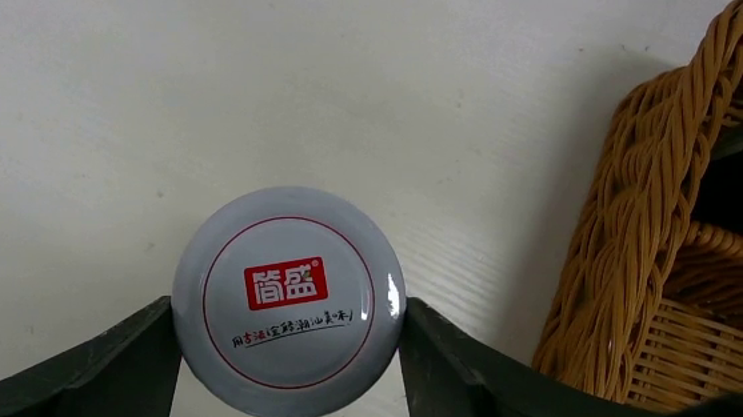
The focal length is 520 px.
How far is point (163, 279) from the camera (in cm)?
23.1
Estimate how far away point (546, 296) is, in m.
0.230
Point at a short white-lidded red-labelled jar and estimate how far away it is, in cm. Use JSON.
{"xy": [287, 297], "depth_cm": 13.0}
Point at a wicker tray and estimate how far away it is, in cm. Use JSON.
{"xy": [643, 332], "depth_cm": 17.0}
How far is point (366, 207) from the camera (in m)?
0.235
